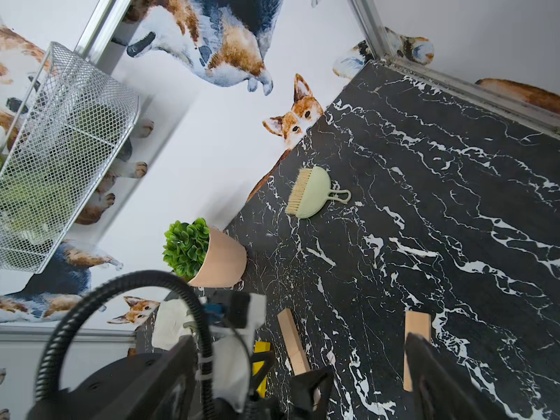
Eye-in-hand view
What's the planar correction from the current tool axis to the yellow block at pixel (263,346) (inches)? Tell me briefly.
It's 3.2 inches to the left and 13.3 inches down.
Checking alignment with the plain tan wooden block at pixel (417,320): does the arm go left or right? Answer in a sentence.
To center on the plain tan wooden block at pixel (417,320), the arm must translate right.
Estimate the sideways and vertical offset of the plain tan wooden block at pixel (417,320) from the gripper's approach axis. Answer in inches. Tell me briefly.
Shift 5.9 inches to the right and 6.8 inches down.
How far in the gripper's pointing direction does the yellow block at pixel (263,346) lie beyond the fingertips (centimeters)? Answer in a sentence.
Depth-wise, along the approach, the yellow block at pixel (263,346) lies in front of the fingers by 24.1 centimeters.
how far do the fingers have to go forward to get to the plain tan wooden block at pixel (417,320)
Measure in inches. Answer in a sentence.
The forward offset of the plain tan wooden block at pixel (417,320) from the gripper's fingertips along the gripper's pointing direction is 6.3 inches.
